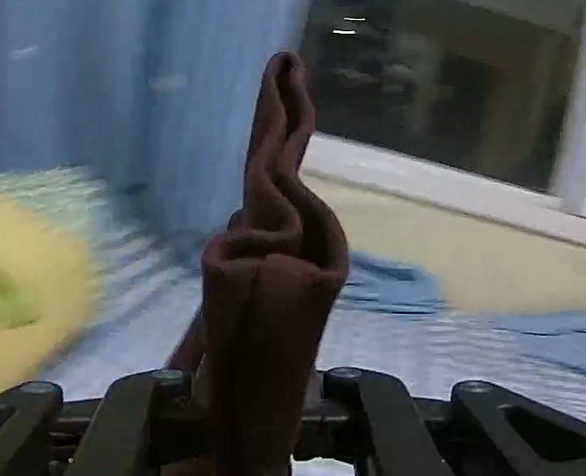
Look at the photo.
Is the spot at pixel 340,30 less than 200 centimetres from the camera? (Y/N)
Y

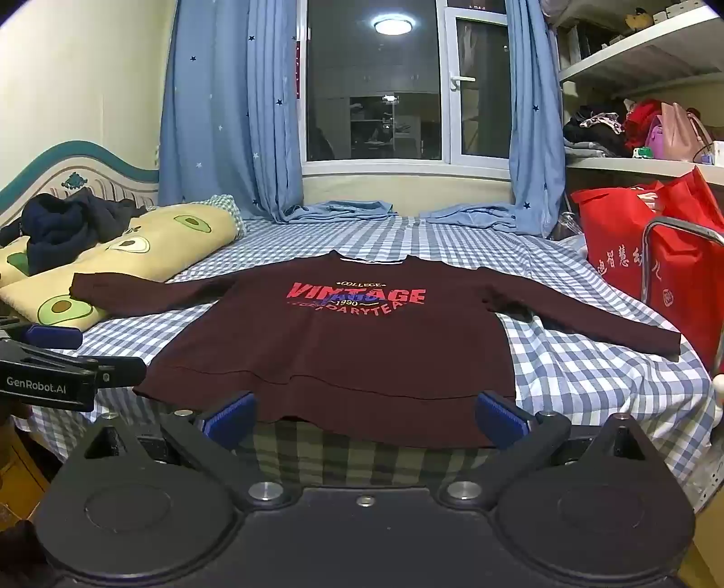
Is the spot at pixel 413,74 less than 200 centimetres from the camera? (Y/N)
Y

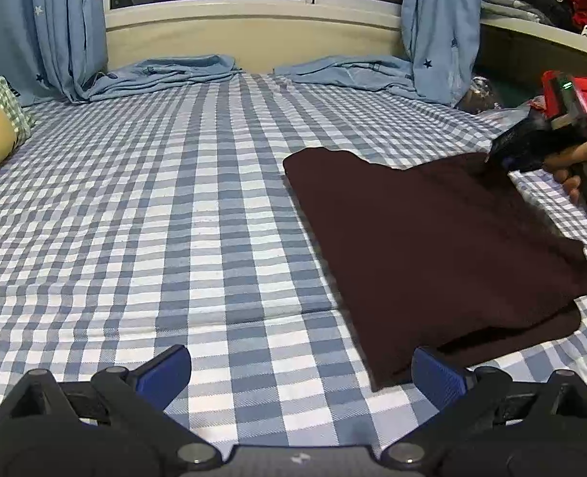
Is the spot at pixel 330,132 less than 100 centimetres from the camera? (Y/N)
Y

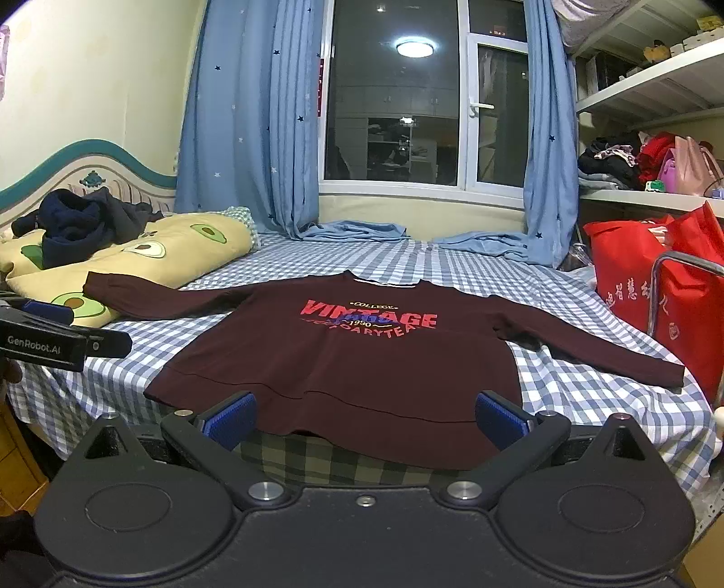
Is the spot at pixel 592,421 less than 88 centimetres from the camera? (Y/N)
Y

